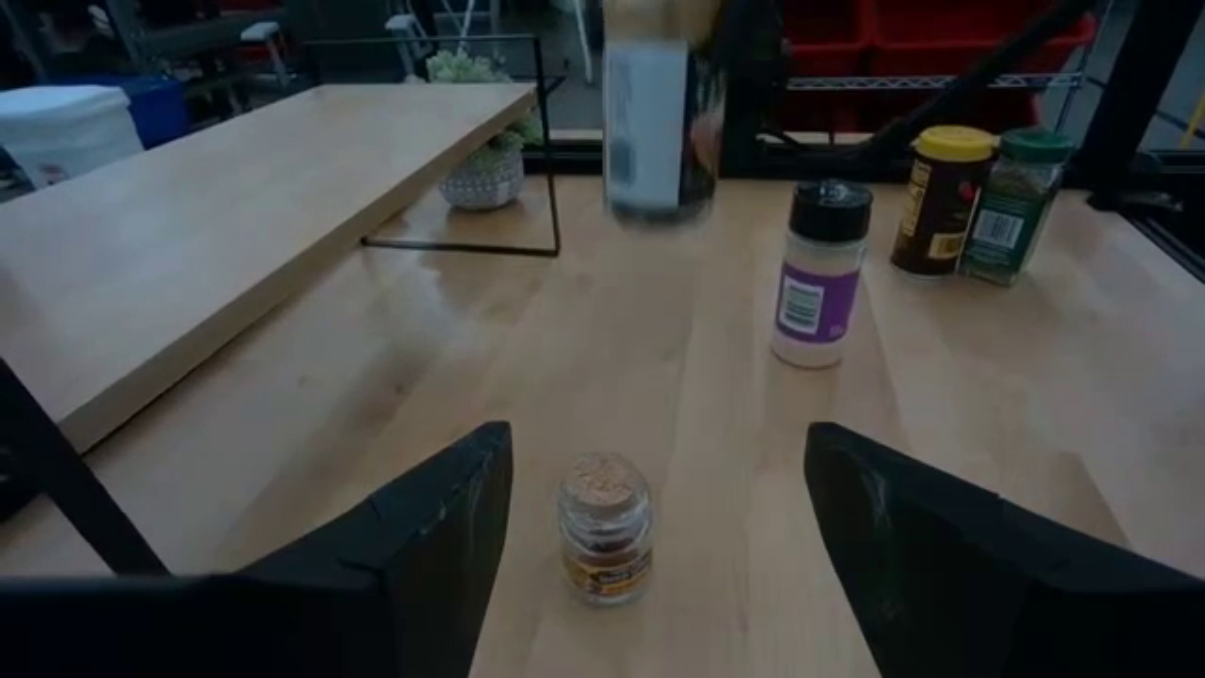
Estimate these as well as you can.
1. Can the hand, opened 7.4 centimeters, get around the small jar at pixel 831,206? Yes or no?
Yes
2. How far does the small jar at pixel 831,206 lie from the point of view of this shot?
33.2 centimeters
